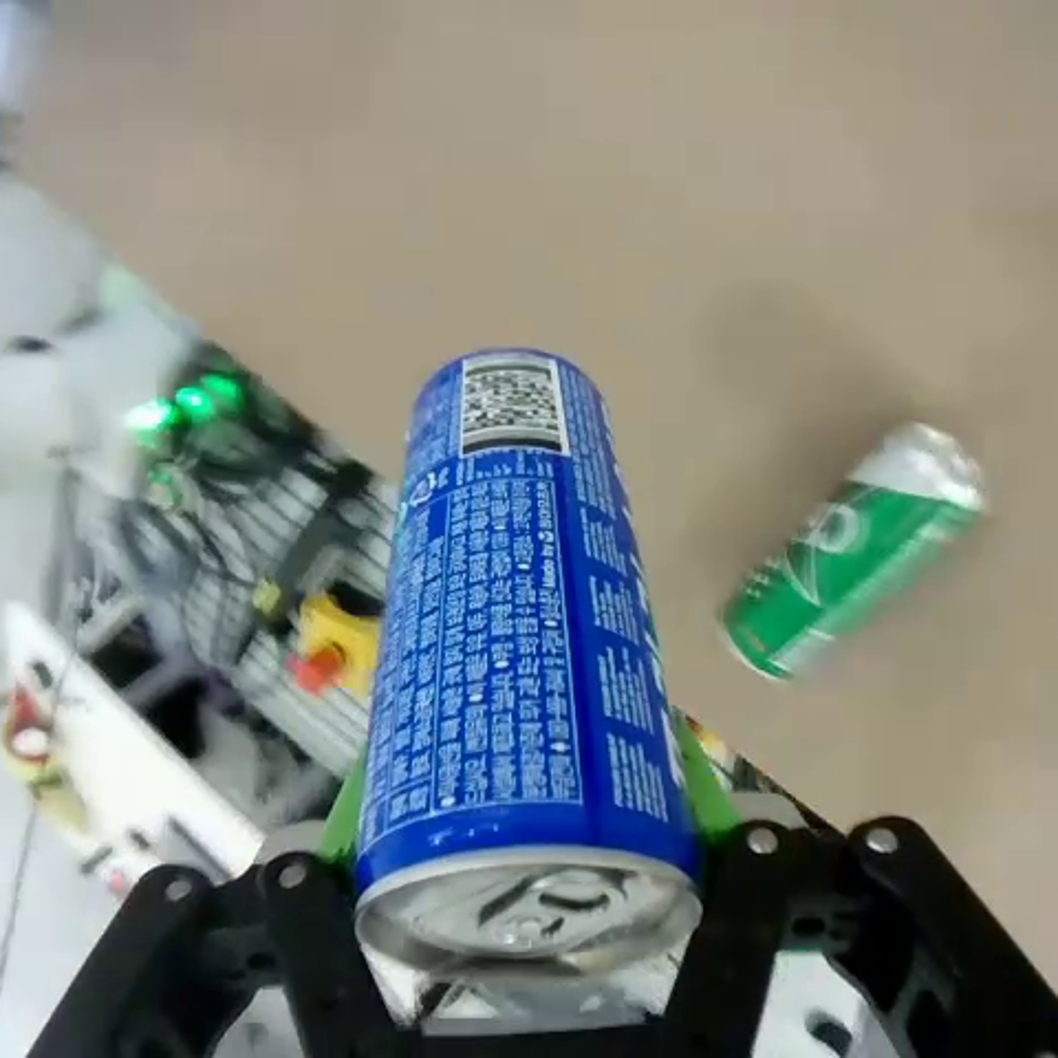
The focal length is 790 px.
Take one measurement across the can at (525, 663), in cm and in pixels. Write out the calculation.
Real size ≈ 5.5 cm
Endpoints: (380, 663), (660, 663)
Size in the image = 660 − 380 = 280 px
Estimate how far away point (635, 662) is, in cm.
15.0
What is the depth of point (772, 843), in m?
0.125
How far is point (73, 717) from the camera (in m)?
0.958
